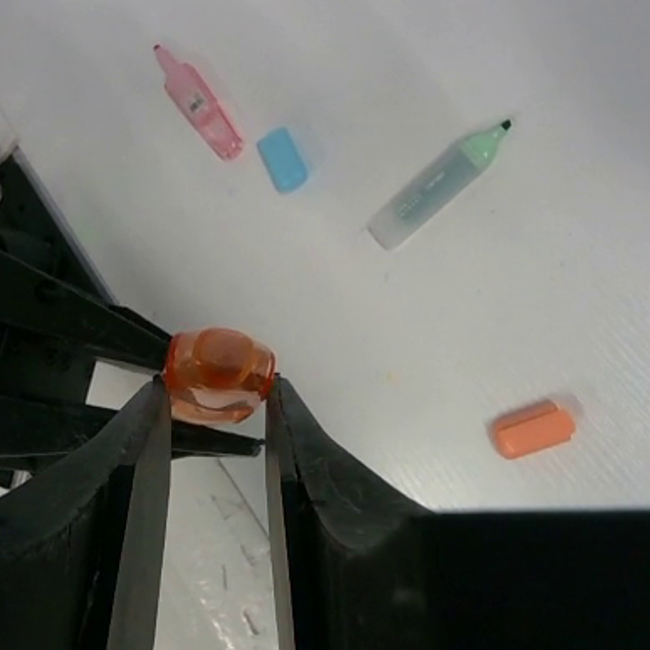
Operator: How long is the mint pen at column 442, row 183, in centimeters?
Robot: 11 cm
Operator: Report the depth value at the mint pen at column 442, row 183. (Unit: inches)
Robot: 16 in
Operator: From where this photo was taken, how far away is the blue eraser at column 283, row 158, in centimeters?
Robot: 45 cm
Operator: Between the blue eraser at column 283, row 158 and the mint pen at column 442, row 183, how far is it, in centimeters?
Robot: 11 cm
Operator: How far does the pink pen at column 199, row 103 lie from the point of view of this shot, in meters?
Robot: 0.49 m
